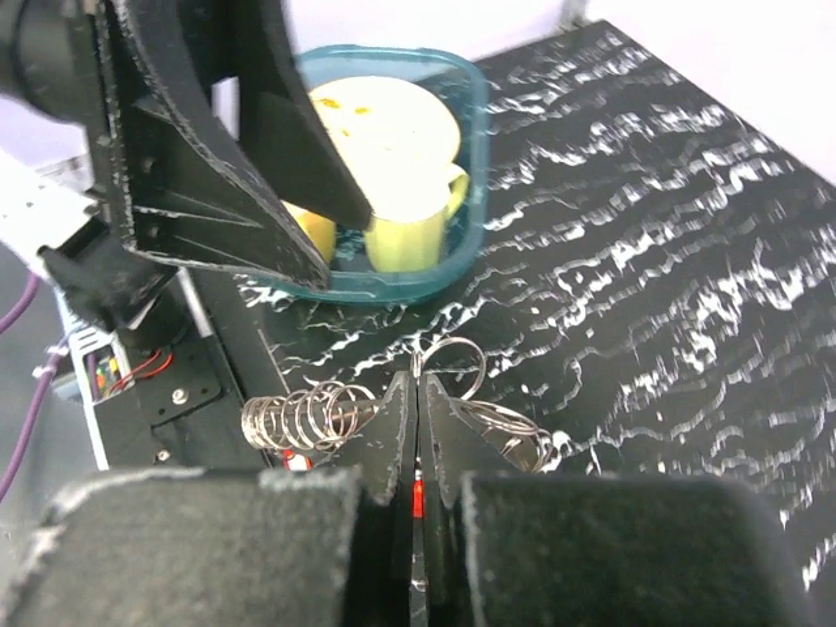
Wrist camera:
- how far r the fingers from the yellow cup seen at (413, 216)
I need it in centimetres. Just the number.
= 32
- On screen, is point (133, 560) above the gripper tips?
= no
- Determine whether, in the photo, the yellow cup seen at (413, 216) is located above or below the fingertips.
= above
